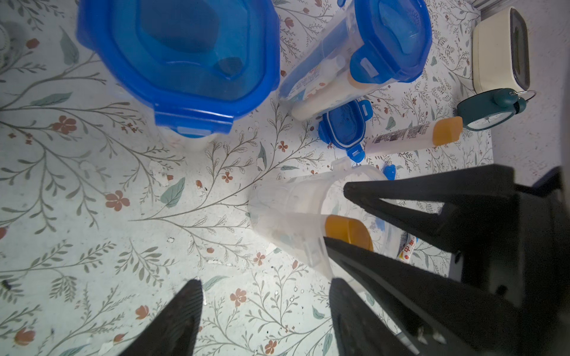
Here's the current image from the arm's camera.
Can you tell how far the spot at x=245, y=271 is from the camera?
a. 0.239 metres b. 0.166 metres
a

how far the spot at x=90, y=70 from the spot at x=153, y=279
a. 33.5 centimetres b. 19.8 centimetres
b

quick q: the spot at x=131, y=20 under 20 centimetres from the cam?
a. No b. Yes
b

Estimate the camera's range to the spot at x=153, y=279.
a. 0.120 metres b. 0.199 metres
b

